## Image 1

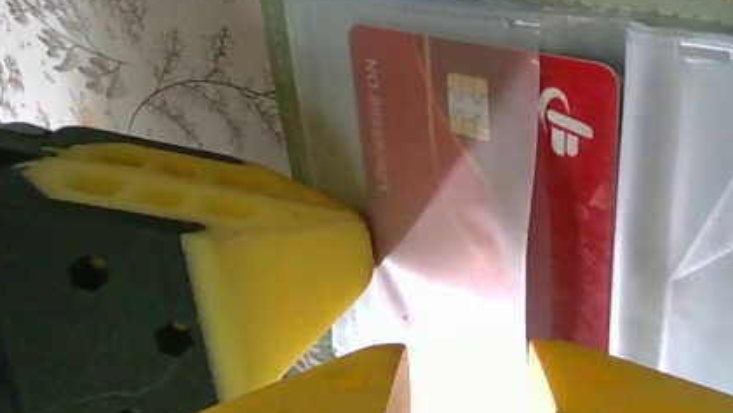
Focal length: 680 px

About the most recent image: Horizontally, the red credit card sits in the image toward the right.
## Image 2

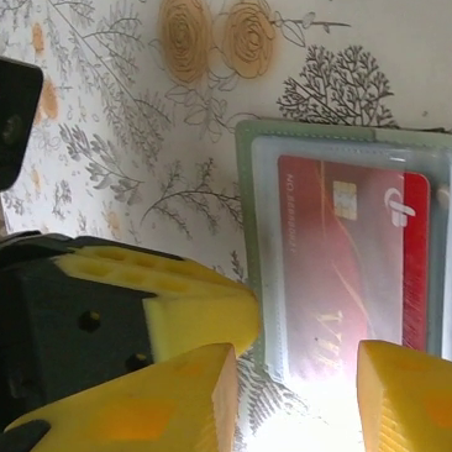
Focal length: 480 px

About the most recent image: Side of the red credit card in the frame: right.
